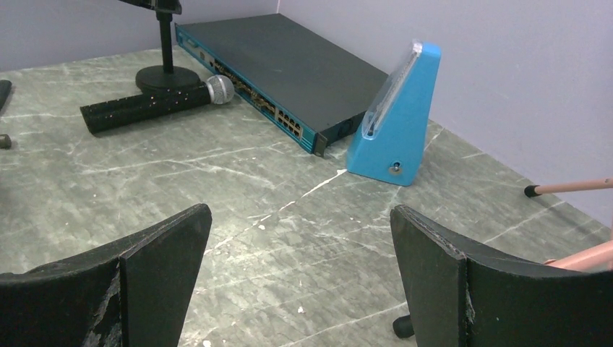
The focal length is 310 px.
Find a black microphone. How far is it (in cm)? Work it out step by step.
Position in the image: (109, 115)
Edges: (85, 121), (232, 86)
Span in pixels = sqrt((232 - 85)**2 + (121 - 86)**2) = 151 px
Real span ~ 22.4 cm
Distance = focal length * real span / span in pixels = 310 * 22.4 / 151 = 46.0 cm
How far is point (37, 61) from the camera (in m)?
0.57
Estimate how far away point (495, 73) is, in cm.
55.1
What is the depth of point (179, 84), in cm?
54.2
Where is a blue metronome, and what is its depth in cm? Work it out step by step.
Position in the image: (386, 148)
Edges: (378, 179), (416, 40)
Span in pixels = sqrt((416 - 378)**2 + (179 - 40)**2) = 144 px
Real span ~ 20.2 cm
Distance = focal length * real span / span in pixels = 310 * 20.2 / 144 = 43.5 cm
